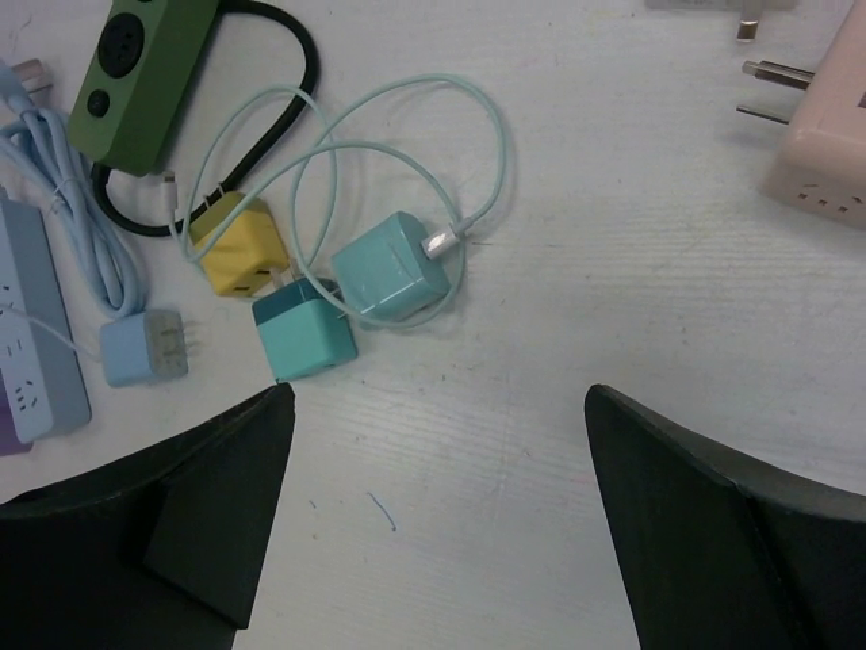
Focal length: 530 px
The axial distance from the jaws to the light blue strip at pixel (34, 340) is 0.140m.
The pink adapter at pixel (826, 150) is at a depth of 0.150m.
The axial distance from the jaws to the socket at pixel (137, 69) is 0.217m.
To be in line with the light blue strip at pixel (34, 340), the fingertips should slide 0.274m left.
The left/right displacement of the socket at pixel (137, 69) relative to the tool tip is 0.169m left.
